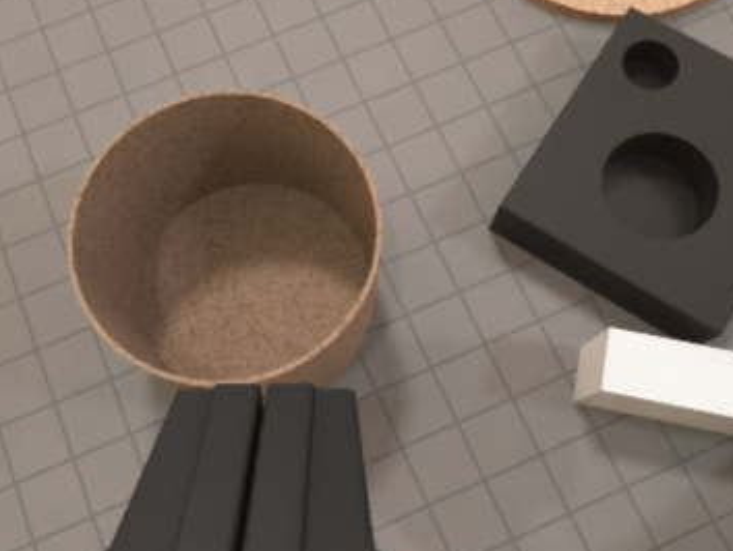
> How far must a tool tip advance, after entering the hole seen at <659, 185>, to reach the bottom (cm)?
1
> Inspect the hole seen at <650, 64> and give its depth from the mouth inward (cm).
1
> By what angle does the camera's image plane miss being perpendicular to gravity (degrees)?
18
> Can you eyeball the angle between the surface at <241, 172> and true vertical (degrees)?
3
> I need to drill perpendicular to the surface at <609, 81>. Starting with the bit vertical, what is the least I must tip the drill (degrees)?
0
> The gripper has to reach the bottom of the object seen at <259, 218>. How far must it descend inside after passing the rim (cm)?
4
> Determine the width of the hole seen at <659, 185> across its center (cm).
3
